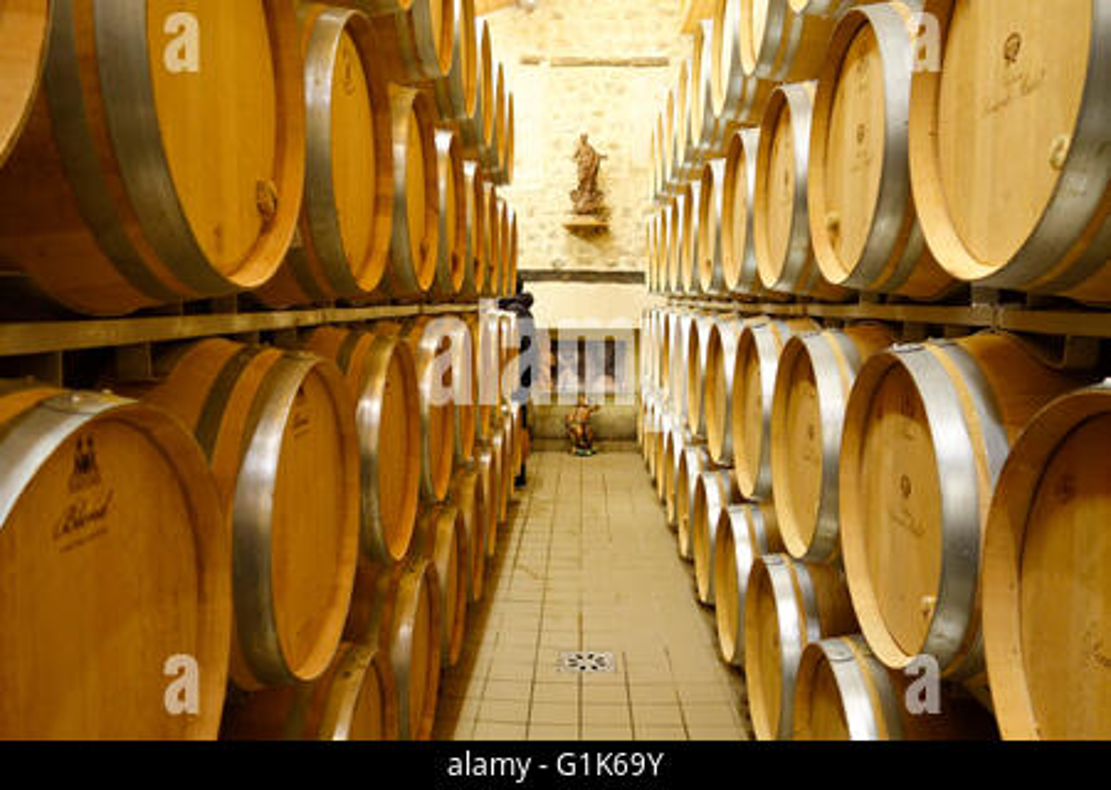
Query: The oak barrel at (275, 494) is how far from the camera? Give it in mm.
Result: The oak barrel at (275, 494) sits about 1957 millimeters away.
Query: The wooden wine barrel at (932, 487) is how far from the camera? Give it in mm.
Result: The wooden wine barrel at (932, 487) sits about 1995 millimeters away.
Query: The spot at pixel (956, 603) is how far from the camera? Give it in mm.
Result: The spot at pixel (956, 603) sits about 1837 millimeters away.
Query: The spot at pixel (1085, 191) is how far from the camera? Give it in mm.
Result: The spot at pixel (1085, 191) sits about 1563 millimeters away.
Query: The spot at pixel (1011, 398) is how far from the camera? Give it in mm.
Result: The spot at pixel (1011, 398) sits about 1886 millimeters away.
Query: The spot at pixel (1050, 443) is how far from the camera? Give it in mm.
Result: The spot at pixel (1050, 443) sits about 1680 millimeters away.
